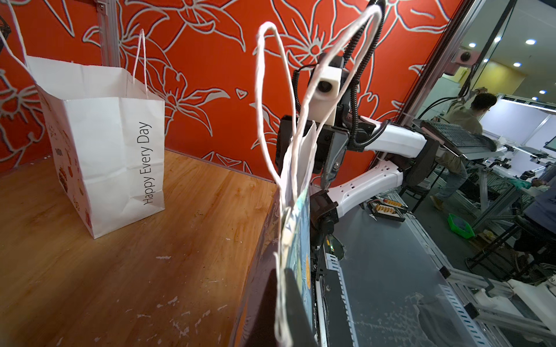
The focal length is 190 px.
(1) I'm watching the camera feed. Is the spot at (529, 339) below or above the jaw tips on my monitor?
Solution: Below
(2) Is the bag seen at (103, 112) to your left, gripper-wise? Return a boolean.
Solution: True
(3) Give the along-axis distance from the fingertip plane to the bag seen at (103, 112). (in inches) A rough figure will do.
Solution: 10
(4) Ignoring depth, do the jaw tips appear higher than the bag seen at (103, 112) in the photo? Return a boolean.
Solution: False
